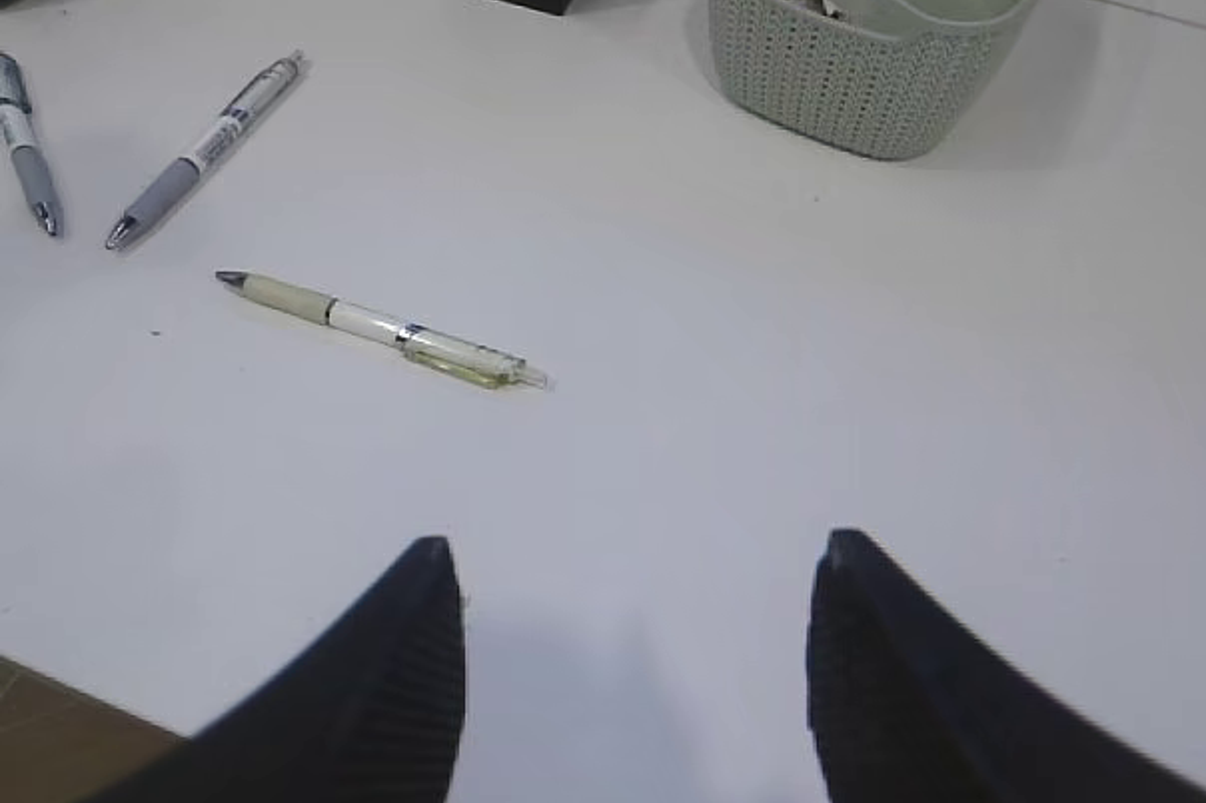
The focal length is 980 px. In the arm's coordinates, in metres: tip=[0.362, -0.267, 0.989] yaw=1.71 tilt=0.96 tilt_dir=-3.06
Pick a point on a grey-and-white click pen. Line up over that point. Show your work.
Grey-and-white click pen: pixel (482, 364)
Spot straight below the gripper: (574, 792)
Gap right in the image: about -0.039 m
Gap up in the image: about 0.161 m
Image right, in the arm's axes = (cos(yaw), sin(yaw)) = (cos(1.71), sin(1.71)) = (-0.139, 0.990)
Image up, in the arm's axes = (-sin(yaw), cos(yaw)) = (-0.990, -0.139)
Move = gap right * image right + gap up * image up = -0.039 * (-0.139, 0.990) + 0.161 * (-0.990, -0.139) = (-0.154, -0.061) m
Target = tip + move = (0.362, -0.267) + (-0.154, -0.061) = (0.208, -0.328) m
Distance to move = sqrt((-0.154)^2 + (-0.061)^2) = 0.166 m
Already lined up (within 0.02 m)? 0.166 >= 0.02, so no
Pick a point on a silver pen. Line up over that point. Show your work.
Silver pen: pixel (180, 178)
Spot straight below the gripper: (574, 792)
Gap right in the image: about -0.180 m
Gap up in the image: about 0.262 m
Image right, in the arm's axes = (cos(yaw), sin(yaw)) = (cos(1.71), sin(1.71)) = (-0.139, 0.990)
Image up, in the arm's axes = (-sin(yaw), cos(yaw)) = (-0.990, -0.139)
Move = gap right * image right + gap up * image up = -0.180 * (-0.139, 0.990) + 0.262 * (-0.990, -0.139) = (-0.234, -0.215) m
Target = tip + move = (0.362, -0.267) + (-0.234, -0.215) = (0.128, -0.482) m
Distance to move = sqrt((-0.234)^2 + (-0.215)^2) = 0.318 m
Already lined up (within 0.02 m)? 0.318 >= 0.02, so no
